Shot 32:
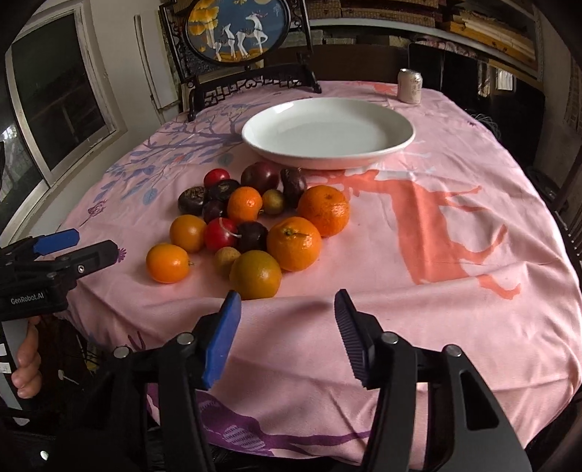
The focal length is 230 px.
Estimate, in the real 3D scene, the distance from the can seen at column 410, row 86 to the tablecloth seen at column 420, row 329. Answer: 56.6 cm
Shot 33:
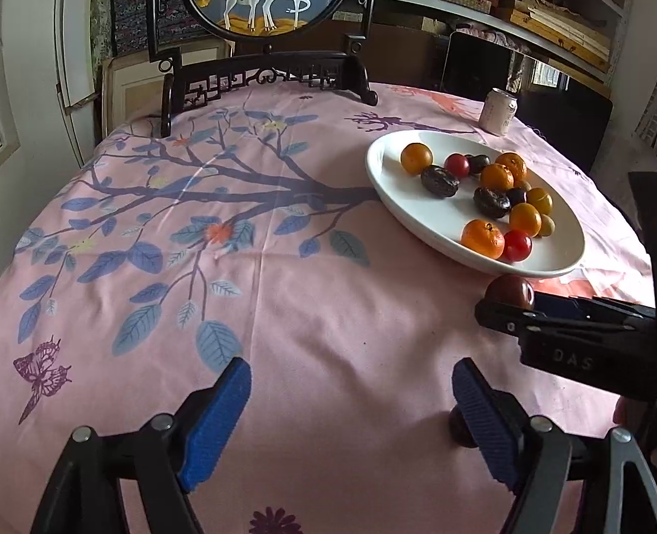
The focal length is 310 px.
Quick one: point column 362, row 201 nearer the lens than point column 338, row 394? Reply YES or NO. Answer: NO
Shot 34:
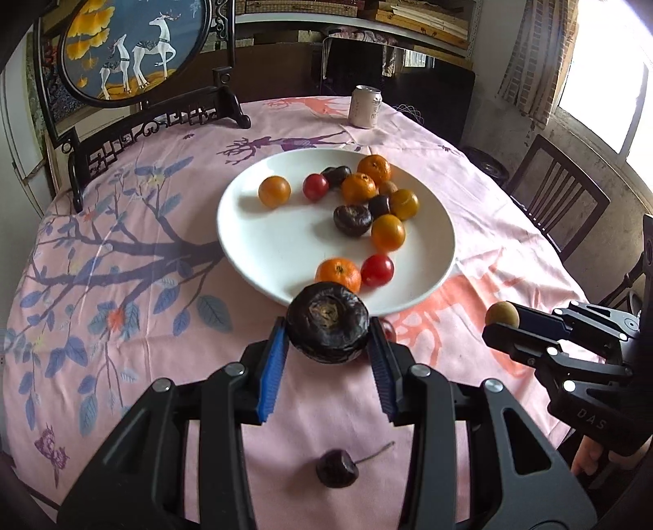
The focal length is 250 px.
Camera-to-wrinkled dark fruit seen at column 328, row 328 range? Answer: 10.9 cm
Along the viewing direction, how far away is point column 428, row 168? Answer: 40.1 cm
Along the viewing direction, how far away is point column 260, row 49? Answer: 80.5 cm
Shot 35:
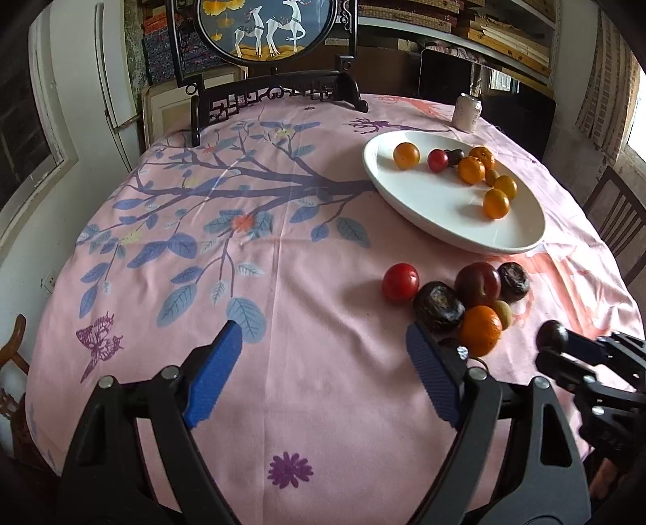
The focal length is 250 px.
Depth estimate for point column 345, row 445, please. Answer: 12.0 cm
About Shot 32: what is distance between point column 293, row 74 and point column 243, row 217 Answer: 60.9 cm
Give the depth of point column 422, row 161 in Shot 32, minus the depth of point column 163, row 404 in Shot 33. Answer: 10.9 cm
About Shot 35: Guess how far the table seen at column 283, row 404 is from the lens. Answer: 13.8 cm
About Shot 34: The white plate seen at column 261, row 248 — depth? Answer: 24.3 cm
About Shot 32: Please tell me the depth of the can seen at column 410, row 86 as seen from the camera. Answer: 41.5 cm
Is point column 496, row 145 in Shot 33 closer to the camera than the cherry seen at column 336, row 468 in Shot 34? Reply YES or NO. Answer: NO
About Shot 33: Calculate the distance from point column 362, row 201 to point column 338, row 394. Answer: 19.1 cm
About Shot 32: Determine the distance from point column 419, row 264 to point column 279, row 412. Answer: 14.9 cm
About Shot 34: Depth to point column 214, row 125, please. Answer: 45.3 cm
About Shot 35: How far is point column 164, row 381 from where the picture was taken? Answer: 6.4 cm
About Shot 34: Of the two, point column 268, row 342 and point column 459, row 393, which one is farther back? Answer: point column 268, row 342
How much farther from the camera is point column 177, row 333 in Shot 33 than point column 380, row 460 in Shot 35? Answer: 7.4 cm
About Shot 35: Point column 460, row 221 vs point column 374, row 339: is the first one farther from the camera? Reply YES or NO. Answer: YES
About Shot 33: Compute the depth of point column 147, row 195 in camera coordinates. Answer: 29.3 cm
